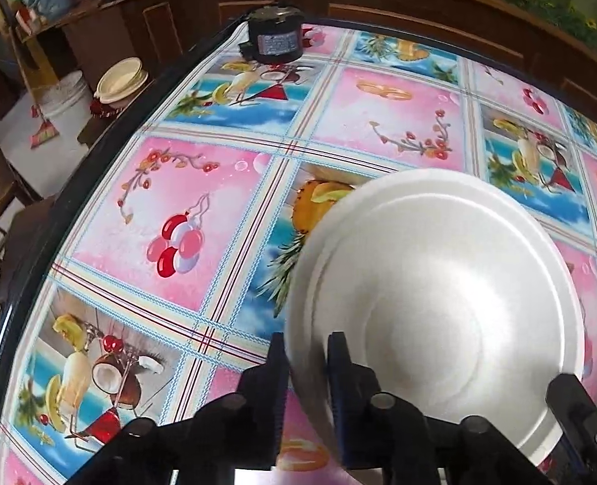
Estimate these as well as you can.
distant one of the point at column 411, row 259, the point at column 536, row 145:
The point at column 536, row 145.
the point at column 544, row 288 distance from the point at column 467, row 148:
14.6 cm.
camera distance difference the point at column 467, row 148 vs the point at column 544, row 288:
10.1 cm.
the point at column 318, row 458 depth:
13.1 cm.
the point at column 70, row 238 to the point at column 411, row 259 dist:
24.7 cm.
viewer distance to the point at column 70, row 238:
20.2 cm.
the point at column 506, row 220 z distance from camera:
14.2 cm.
